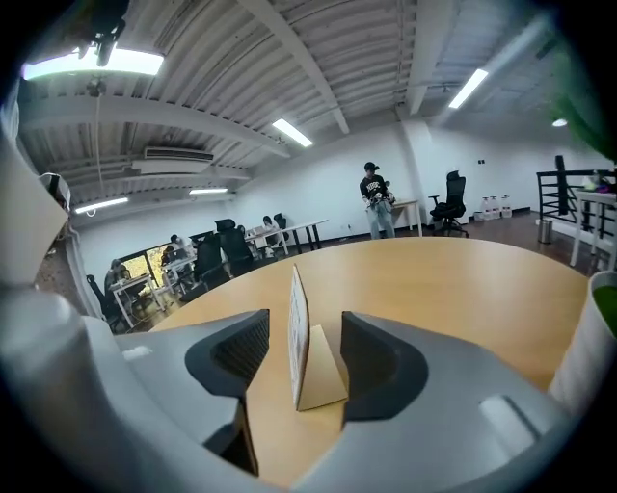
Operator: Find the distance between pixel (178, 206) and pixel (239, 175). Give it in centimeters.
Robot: 243.4 centimeters
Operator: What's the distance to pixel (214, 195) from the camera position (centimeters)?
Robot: 460.1 centimeters
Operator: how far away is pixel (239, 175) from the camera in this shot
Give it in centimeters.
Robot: 424.0 centimeters
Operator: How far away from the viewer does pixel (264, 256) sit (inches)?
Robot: 87.3 inches
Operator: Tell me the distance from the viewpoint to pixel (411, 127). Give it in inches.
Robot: 93.0 inches
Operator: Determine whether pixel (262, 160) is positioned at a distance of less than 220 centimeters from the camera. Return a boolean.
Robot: False
